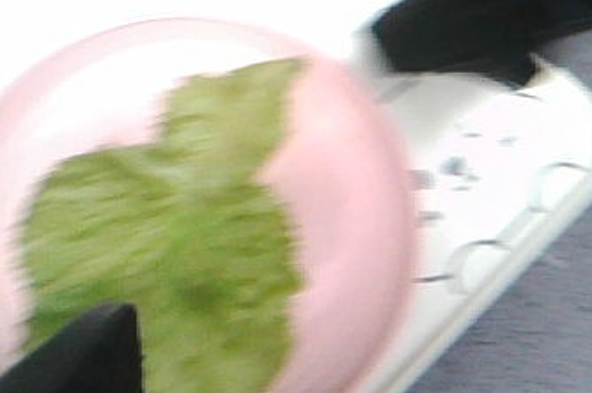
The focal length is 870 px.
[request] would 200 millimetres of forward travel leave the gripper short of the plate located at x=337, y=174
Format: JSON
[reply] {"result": true}
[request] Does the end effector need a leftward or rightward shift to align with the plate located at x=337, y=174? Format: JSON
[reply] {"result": "left"}
